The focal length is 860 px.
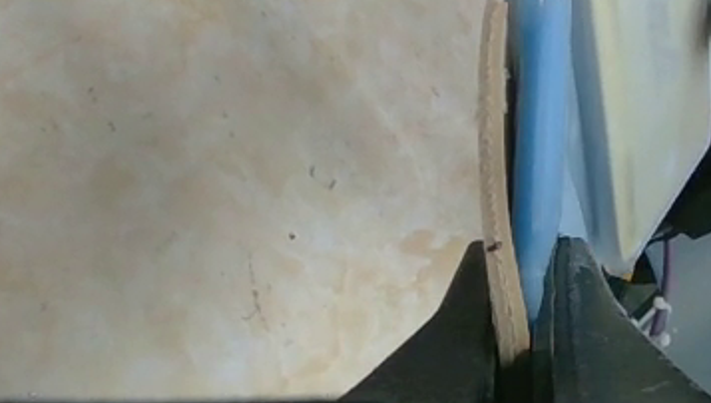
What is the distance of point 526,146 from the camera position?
12.0cm

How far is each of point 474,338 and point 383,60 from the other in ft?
1.303

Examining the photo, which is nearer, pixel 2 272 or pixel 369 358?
pixel 2 272

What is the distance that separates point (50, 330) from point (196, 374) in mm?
55

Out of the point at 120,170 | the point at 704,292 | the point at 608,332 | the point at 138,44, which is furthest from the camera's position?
the point at 704,292

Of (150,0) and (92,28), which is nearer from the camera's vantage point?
(92,28)

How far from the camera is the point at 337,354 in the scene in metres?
0.388

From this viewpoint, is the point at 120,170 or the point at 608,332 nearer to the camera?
the point at 608,332

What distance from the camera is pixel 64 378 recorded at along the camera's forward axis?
30.7 centimetres

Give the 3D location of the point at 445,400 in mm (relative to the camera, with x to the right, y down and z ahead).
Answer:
(9, 19, 85)

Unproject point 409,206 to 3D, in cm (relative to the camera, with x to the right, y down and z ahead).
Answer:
(3.0, 0.3, 45.7)

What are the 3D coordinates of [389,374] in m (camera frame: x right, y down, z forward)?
(0.004, 0.018, 0.094)

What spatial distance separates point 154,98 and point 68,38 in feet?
0.127

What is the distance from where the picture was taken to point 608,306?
112mm

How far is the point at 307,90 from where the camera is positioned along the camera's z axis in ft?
1.429

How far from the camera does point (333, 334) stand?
39.1 centimetres

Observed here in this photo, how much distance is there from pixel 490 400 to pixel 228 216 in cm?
28.8

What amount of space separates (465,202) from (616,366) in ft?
1.319

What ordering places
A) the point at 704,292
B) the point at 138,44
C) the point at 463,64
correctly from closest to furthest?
the point at 138,44
the point at 463,64
the point at 704,292

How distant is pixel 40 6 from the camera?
0.352m

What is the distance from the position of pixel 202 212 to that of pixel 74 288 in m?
0.063

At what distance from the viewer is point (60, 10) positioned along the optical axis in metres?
0.357

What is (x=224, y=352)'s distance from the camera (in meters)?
0.351
